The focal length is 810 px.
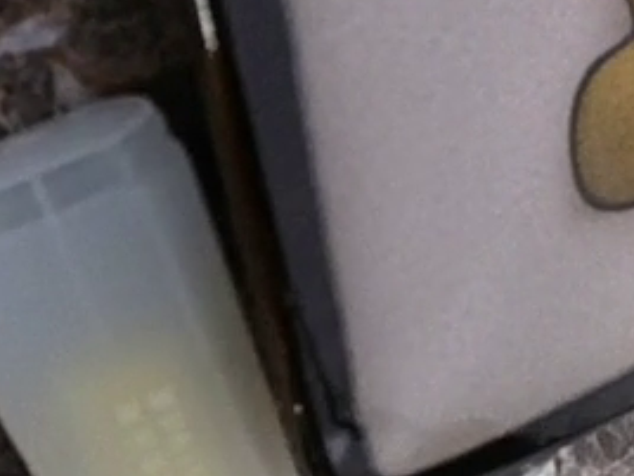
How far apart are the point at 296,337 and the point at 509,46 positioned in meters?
0.031

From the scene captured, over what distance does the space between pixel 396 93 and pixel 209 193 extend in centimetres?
2.0

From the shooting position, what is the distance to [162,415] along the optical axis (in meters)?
0.069

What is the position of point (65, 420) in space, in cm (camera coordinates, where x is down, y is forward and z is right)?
(1.6, 6.5, -2.1)

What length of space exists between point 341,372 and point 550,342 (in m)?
0.025

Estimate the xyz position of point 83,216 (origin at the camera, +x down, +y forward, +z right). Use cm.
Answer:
(-0.2, 6.1, -1.8)

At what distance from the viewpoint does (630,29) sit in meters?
0.075

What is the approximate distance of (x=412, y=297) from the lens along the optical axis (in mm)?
70

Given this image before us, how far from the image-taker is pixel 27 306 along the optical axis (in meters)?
0.061

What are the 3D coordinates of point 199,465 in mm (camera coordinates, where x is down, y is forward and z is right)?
(21, 72, -10)

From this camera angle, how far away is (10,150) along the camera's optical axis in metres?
0.062

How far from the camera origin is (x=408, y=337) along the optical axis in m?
0.071

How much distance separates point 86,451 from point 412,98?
4.0 cm

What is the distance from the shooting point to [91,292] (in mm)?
63

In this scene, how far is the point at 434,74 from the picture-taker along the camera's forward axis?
0.064 meters

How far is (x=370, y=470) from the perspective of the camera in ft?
0.243

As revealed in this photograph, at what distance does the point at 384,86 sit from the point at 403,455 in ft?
0.116
